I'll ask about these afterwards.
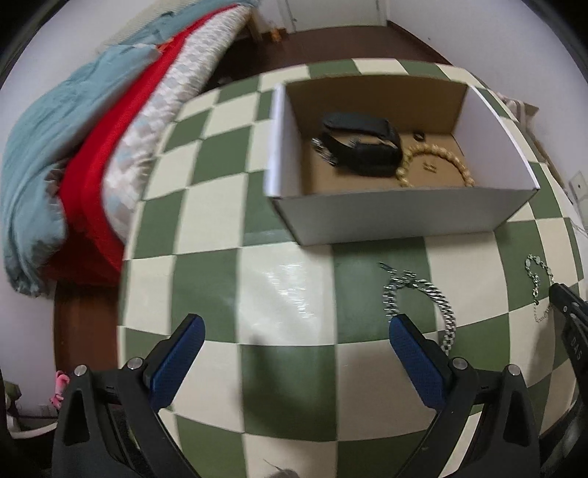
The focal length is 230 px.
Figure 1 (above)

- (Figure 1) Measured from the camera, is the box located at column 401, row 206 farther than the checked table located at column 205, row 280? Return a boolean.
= false
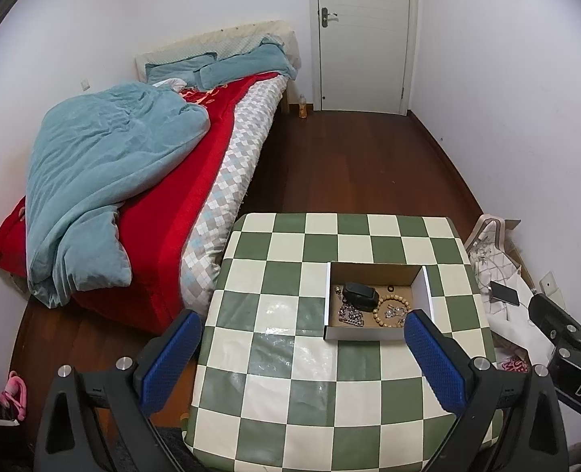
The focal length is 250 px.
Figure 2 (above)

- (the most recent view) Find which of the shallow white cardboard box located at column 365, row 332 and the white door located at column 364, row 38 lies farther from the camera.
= white door
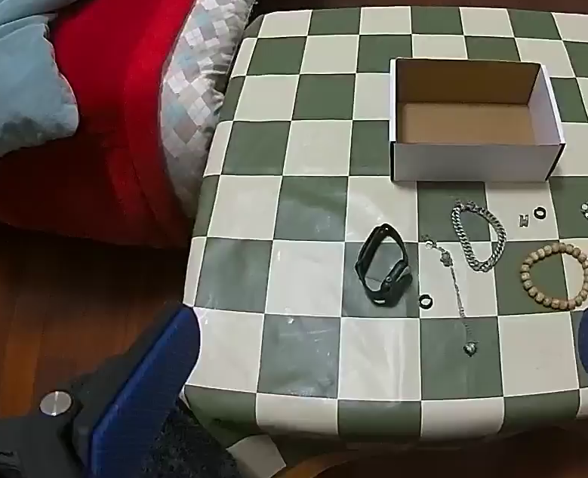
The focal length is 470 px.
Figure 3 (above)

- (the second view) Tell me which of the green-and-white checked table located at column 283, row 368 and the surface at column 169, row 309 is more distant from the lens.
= surface at column 169, row 309
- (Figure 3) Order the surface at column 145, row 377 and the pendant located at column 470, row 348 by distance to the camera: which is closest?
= surface at column 145, row 377
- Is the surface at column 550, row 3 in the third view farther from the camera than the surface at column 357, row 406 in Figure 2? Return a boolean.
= true
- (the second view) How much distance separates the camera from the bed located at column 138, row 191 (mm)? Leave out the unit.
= 600
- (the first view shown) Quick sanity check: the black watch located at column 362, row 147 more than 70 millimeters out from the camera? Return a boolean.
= true
